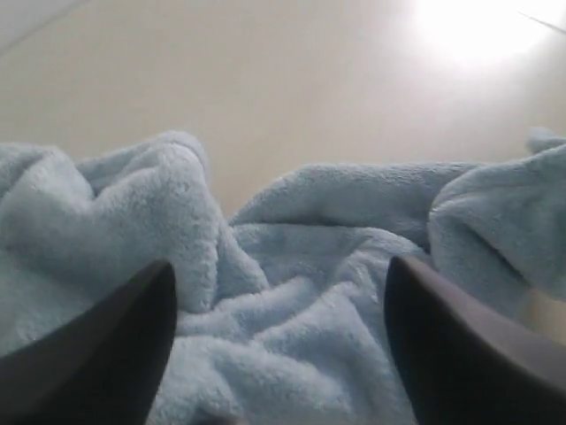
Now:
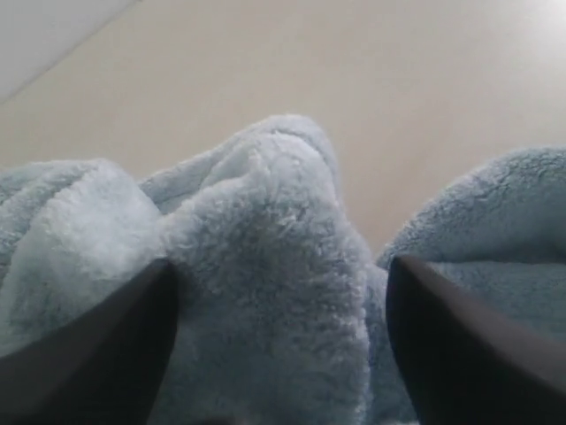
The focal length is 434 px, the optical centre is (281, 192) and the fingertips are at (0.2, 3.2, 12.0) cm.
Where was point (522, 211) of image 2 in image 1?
[303, 197]
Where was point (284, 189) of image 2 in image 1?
[178, 174]
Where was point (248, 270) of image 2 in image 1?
[156, 217]
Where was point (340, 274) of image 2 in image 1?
[206, 220]
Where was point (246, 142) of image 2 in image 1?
[155, 147]
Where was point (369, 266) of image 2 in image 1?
[220, 220]
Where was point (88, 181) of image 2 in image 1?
[49, 161]
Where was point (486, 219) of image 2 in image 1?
[286, 201]
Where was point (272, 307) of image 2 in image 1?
[168, 239]
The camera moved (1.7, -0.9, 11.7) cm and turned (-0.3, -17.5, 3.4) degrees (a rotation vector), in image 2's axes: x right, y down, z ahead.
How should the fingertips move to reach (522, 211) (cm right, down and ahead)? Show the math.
Match in image 1: (303, 197)
Lens distortion: small
Corrected for the turn = (303, 197) rotated by (0.3, 17.5, -3.4) degrees = (443, 189)
Shift in x = 443 − 522 = -79 px
Pixels from centre = 443 − 281 = 162 px
Depth = (focal length × move right − pixels from centre × move ahead) / shift = (434 × 1.7 − 162 × 11.7) / (-79) = (737.8 − 1895.4) / (-79) = -1157.6 / (-79) = 14.7 cm
Right of the camera = (x − centre x) × depth / focal length = (522 − 281) × 14.7 / 434 = 8.2 cm
Down from the camera = (y − centre y) × depth / focal length = (211 − 192) × 14.7 / 434 = 0.6 cm
From the fingertips = (right, down, depth) − fingertips = (8.2, 0.6, 14.7) − (0.2, 3.2, 12.0) = (8.0, -2.6, 2.7) cm
Between the fingers? no
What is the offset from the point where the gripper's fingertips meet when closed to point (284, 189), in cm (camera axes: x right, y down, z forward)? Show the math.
Match in image 1: (178, 174)
Lens distortion: small, but the parallax is too slight for a reliable depth
Depth by eye ≈ 12.2 cm
Right of the camera = (x − centre x) × depth / focal length = (284 − 281) × 12.2 / 434 = 0.1 cm
Down from the camera = (y − centre y) × depth / focal length = (189 − 192) × 12.2 / 434 = -0.1 cm
From the fingertips = (right, down, depth) − fingertips = (0.1, -0.1, 12.2) − (0.2, 3.2, 12.0) = (-0.1, -3.3, 0.2) cm
Between the fingers? no
